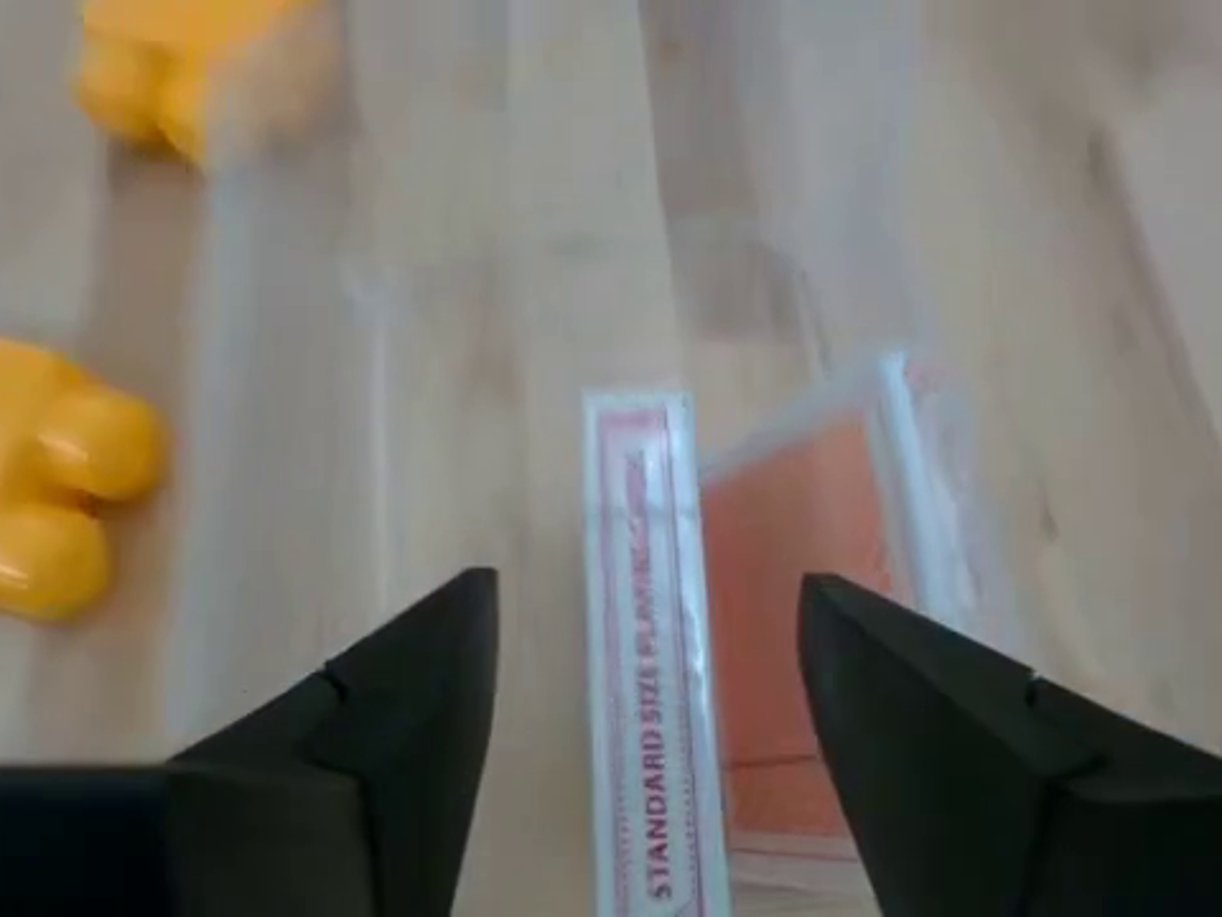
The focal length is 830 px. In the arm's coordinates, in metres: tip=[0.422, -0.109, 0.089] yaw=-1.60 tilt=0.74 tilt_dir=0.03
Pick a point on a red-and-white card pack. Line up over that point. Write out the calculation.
Red-and-white card pack: at (645, 668)
Spot straight below the gripper: (647, 635)
Gap right in the picture ≈ -0.001 m
Gap up in the picture ≈ -0.005 m
Picture right, in the arm's axes = (cos(yaw), sin(yaw)) = (cos(-1.60), sin(-1.60)) = (-0.029, -1.000)
Picture up, in the arm's axes = (-sin(yaw), cos(yaw)) = (1.000, -0.029)
Move = gap right × picture right + gap up × picture up = -0.001 × (-0.029, -1.000) + (-0.005) × (1.000, -0.029) = (-0.005, 0.001) m
Goal = tip + move = (0.422, -0.109) + (-0.005, 0.001) = (0.417, -0.108) m
Length of the move = √((-0.005)² + 0.001²) = 0.005 m
Lined up before the move (within 0.02 m)? 0.005 < 0.02, so yes
